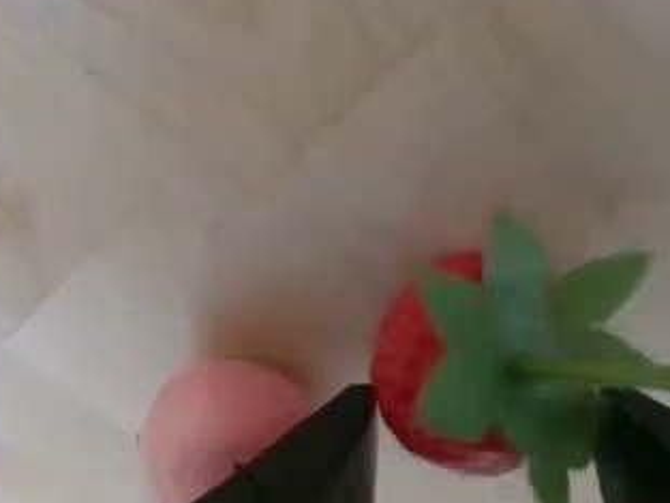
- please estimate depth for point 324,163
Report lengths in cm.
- 10.8 centimetres
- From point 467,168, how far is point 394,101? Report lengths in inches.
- 0.6 inches
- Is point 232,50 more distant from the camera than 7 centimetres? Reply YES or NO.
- YES
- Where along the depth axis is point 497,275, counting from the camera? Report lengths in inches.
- 4.1 inches
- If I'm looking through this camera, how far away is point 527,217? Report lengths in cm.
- 10.9 centimetres
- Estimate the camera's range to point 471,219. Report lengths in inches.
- 4.3 inches
